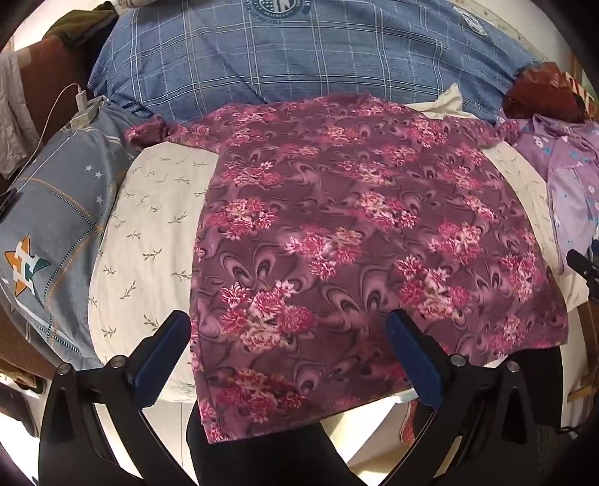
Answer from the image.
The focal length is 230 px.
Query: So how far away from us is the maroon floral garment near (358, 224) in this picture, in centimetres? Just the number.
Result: 20.8
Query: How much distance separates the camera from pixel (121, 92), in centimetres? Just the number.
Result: 36.0
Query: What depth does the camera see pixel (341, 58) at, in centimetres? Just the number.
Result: 38.4
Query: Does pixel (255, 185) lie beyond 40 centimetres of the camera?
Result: no
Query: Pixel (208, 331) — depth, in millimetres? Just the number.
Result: 166
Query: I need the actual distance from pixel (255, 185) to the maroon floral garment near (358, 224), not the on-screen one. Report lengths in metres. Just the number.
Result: 0.118
